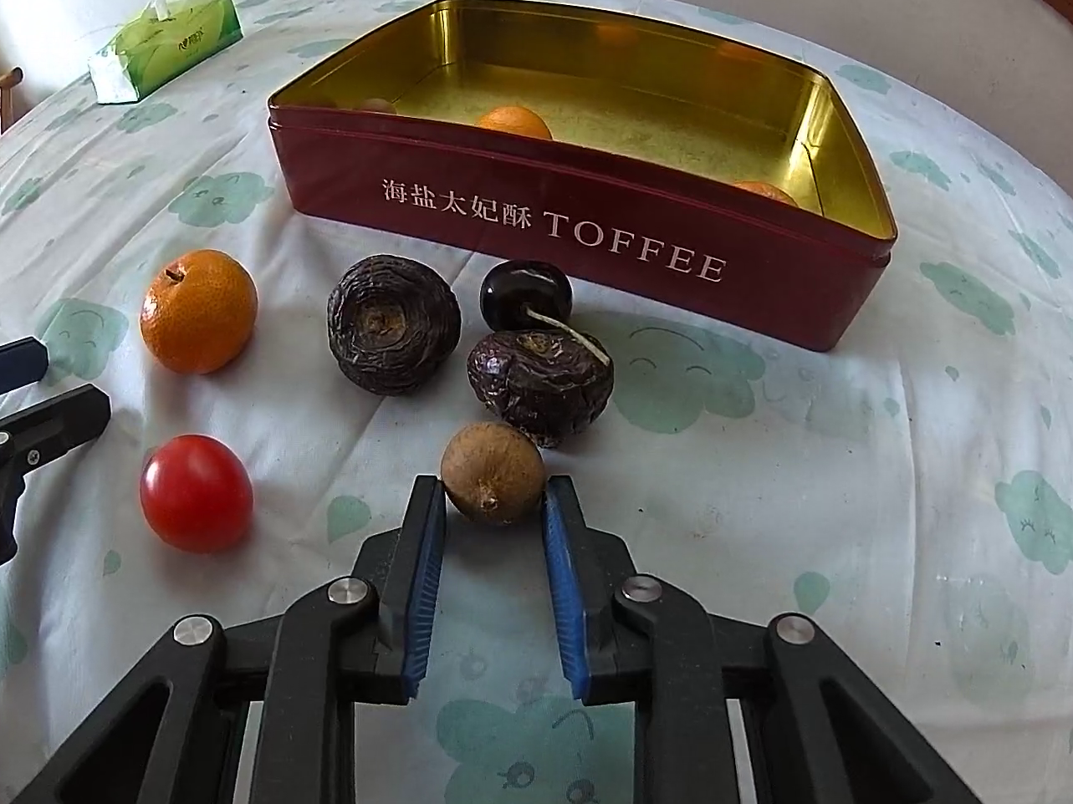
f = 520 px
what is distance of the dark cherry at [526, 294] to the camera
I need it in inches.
5.8 inches.

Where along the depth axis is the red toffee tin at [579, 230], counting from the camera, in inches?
6.3 inches.

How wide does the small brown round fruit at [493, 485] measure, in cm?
2.5 centimetres.

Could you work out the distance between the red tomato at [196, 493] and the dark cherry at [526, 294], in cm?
10.4 centimetres.

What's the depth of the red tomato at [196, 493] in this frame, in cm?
10.6 centimetres.

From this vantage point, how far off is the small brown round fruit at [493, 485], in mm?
112 millimetres.

